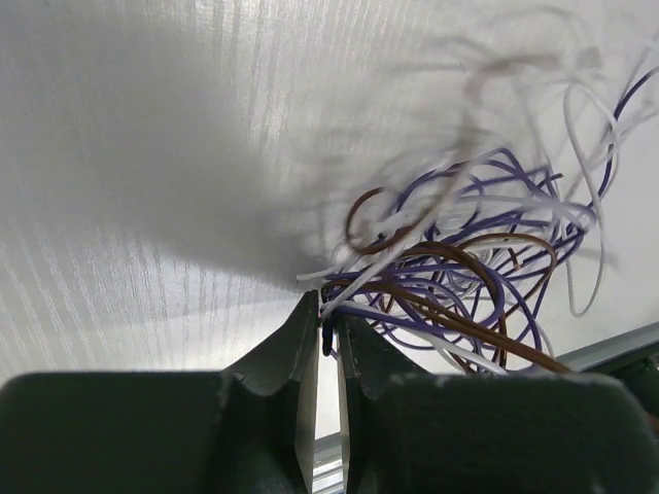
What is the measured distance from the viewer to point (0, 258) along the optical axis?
9.8cm

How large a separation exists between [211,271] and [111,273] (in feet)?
0.092

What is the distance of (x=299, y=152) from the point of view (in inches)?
4.49

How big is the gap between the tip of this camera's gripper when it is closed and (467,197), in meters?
0.068

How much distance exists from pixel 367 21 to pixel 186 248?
0.078 metres

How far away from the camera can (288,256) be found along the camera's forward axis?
13.7 centimetres

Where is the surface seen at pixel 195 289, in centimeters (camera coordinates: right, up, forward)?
(-4.4, -1.2, 12.9)

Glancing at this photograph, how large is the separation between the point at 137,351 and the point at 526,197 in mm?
165

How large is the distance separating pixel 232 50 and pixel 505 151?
0.345ft

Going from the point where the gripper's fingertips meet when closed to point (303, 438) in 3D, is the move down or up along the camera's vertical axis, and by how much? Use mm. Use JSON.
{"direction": "down", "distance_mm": 21}

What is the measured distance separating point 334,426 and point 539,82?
201 mm

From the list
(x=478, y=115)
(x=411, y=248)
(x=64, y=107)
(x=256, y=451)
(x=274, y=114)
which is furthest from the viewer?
(x=411, y=248)

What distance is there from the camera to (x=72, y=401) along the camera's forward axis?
3.3 centimetres

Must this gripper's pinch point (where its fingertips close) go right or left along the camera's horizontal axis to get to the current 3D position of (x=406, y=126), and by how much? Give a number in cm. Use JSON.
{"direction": "right", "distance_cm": 2.4}

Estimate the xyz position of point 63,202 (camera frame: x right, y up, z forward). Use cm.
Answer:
(-6.4, 1.2, 9.6)

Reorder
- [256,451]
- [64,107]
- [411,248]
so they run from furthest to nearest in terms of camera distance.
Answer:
1. [411,248]
2. [64,107]
3. [256,451]

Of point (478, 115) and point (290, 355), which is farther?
point (478, 115)

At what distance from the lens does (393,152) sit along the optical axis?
0.421 feet

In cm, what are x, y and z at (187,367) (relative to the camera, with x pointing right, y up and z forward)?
(-5.4, -4.3, 15.1)

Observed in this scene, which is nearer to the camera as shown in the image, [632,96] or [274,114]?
[274,114]

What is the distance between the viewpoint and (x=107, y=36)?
0.262 feet

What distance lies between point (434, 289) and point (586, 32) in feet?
0.343

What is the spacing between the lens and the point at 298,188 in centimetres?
12.2

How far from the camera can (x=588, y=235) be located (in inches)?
8.63

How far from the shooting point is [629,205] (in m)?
0.218

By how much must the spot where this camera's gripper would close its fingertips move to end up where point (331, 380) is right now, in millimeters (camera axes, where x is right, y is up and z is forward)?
(1, -46, 50)

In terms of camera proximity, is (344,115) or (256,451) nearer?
(256,451)
